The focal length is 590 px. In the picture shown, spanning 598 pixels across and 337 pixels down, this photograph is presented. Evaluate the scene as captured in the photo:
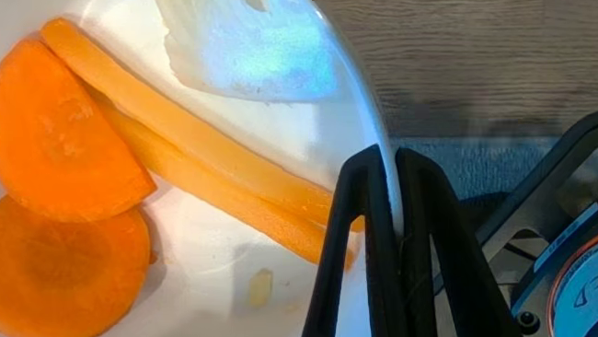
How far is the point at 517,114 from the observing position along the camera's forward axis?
2.475 ft

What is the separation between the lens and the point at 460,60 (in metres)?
0.750

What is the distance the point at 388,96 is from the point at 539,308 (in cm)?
54.5

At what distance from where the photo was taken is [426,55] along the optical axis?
758 millimetres

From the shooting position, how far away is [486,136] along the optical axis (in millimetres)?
774

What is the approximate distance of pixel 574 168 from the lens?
0.866ft

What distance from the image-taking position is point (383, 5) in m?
0.744

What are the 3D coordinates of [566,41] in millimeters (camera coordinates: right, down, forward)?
(333, -157, 715)

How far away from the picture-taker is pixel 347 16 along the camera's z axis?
0.758 meters

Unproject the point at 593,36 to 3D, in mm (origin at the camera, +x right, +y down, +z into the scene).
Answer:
(364, -163, 705)

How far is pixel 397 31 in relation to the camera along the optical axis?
75.5cm

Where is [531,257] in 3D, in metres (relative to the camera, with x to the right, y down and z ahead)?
(0.116, 0.045, 0.286)

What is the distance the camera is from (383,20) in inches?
29.66

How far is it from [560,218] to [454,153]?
521mm
